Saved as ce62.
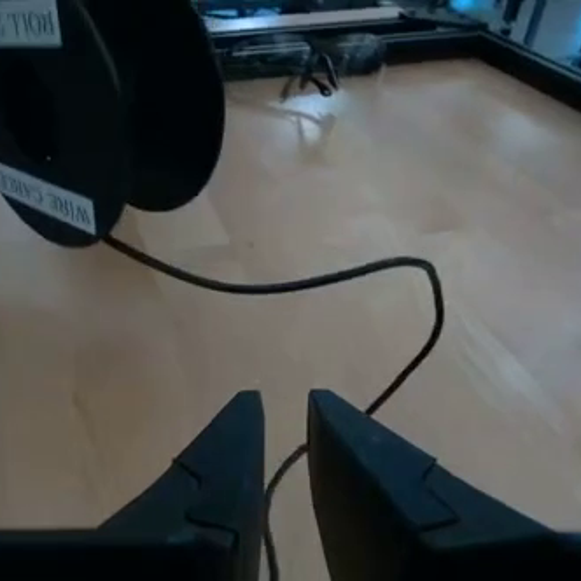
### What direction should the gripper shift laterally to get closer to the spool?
Left

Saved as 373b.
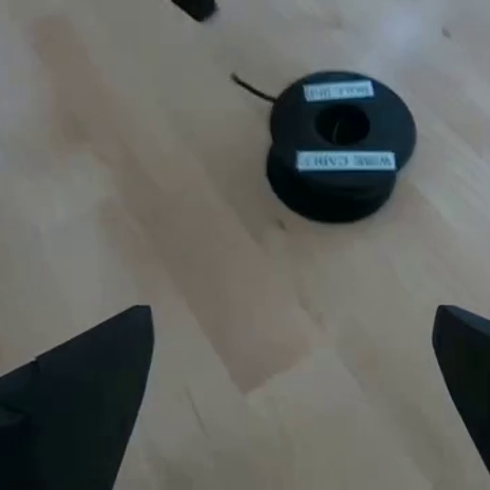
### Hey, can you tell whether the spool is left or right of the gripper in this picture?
Right

